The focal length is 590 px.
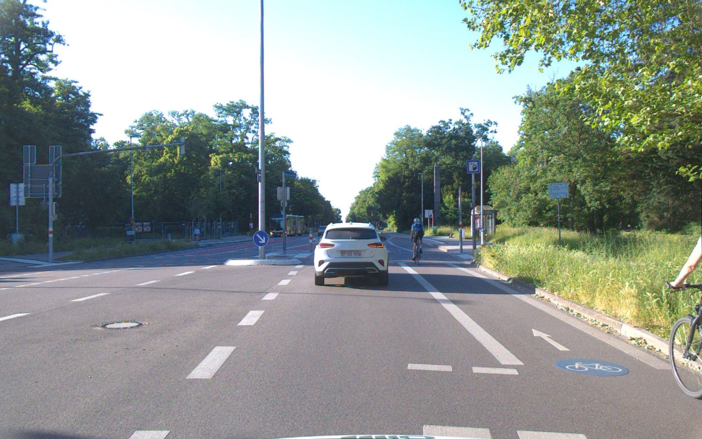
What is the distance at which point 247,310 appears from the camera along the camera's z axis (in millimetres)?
9979

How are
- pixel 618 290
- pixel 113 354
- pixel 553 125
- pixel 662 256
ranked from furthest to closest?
1. pixel 553 125
2. pixel 662 256
3. pixel 618 290
4. pixel 113 354

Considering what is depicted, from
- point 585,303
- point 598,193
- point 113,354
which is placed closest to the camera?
point 113,354

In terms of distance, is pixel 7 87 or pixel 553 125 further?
pixel 553 125

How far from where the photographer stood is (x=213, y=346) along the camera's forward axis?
23.3 ft

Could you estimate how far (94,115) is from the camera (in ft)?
179

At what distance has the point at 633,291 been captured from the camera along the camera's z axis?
888 centimetres

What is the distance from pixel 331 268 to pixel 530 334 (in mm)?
5998

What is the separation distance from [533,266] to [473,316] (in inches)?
244

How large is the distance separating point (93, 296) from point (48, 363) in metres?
6.30

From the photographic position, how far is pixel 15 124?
124ft

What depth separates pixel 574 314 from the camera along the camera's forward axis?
32.8ft

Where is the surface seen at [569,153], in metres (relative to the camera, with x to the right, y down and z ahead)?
(21.80, -6.13, 60.59)

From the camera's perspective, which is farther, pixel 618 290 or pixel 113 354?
pixel 618 290

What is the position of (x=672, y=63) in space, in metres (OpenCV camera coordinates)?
(6.68, -3.08, 12.50)

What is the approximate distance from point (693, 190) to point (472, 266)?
51.7m

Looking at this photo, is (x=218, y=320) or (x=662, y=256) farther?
(x=662, y=256)

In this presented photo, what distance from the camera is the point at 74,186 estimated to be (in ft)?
158

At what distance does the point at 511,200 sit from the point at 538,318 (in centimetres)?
6258

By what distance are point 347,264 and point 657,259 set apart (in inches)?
499

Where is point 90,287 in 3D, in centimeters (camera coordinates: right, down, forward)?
(-647, 165, 1436)

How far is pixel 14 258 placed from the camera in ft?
105

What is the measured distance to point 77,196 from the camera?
46.6 metres
